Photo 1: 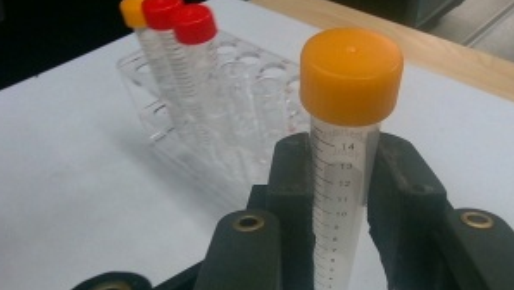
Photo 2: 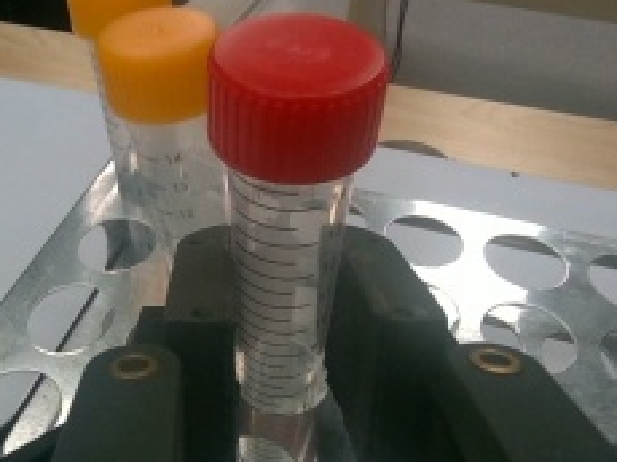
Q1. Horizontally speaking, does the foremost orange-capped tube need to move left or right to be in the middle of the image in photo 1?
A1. Left.

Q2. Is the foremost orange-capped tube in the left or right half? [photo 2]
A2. Left.

